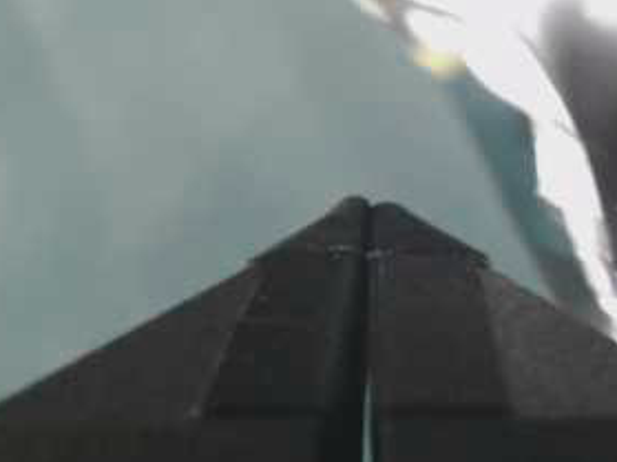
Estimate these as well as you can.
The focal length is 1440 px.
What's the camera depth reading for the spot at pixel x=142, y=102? Depth: 17.1 in.
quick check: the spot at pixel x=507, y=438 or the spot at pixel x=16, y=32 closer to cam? the spot at pixel x=507, y=438
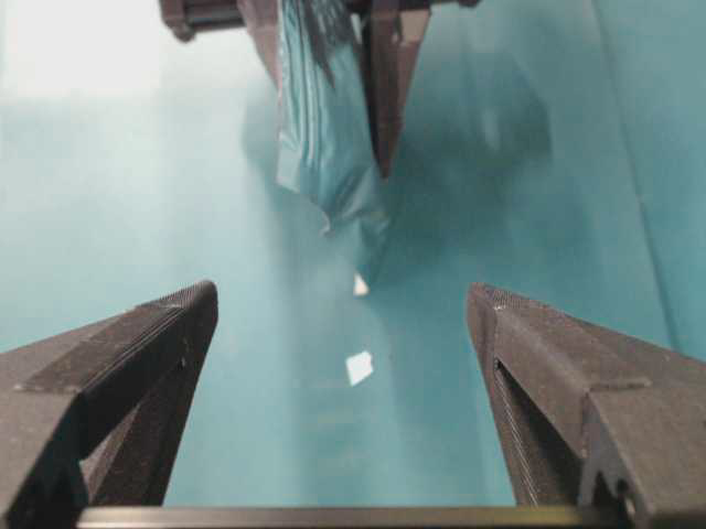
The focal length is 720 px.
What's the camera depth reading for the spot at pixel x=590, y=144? Depth: 15.1 in.
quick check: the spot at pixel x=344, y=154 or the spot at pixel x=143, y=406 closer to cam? the spot at pixel x=143, y=406
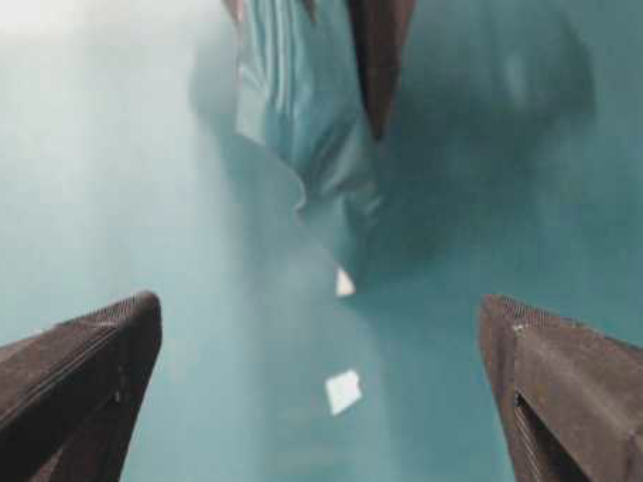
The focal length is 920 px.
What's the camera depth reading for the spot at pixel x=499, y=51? Depth: 15.2 in.
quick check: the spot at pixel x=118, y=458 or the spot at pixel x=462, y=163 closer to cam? the spot at pixel x=118, y=458
